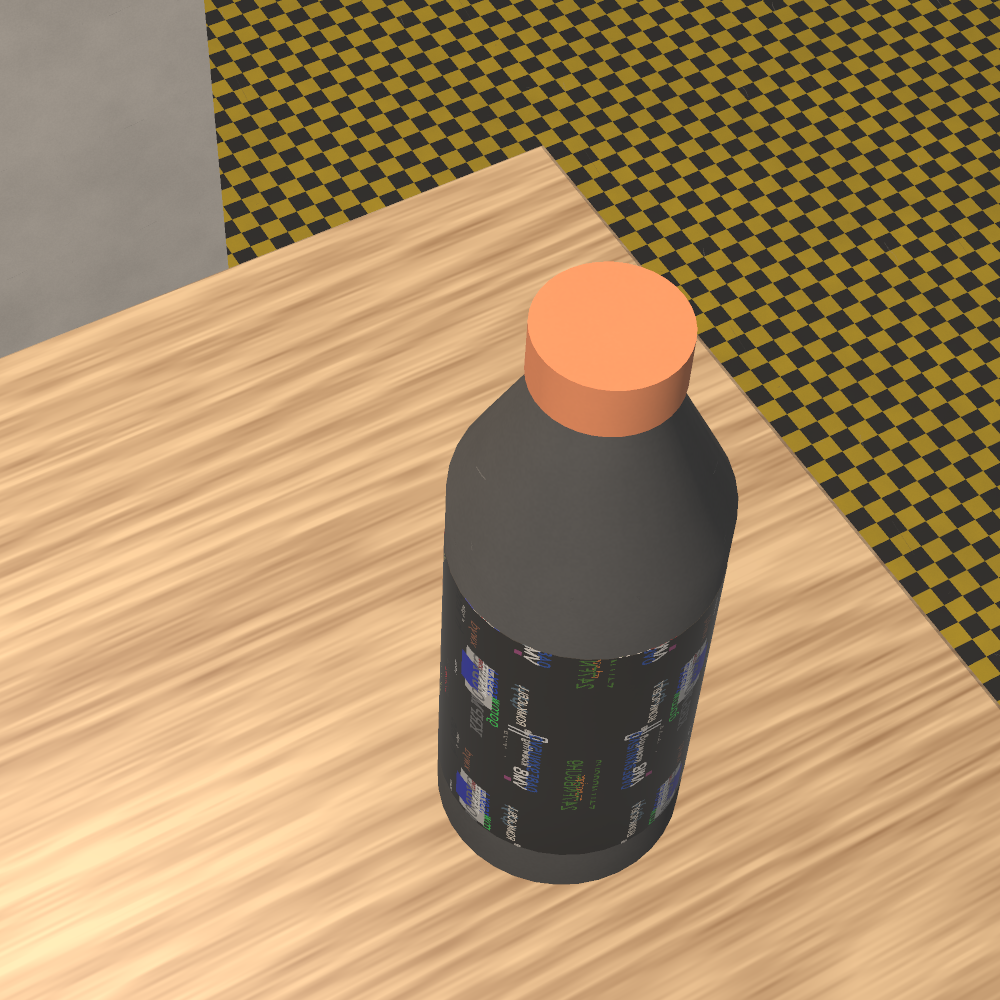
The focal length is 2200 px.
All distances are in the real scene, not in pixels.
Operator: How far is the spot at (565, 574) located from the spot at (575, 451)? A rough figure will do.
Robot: Roughly 1in
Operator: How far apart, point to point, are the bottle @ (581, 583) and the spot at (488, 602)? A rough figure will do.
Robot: Roughly 1in
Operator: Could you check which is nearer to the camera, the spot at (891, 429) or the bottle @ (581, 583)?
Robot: The bottle @ (581, 583)
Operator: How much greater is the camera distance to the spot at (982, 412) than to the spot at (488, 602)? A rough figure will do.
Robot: Roughly 42in
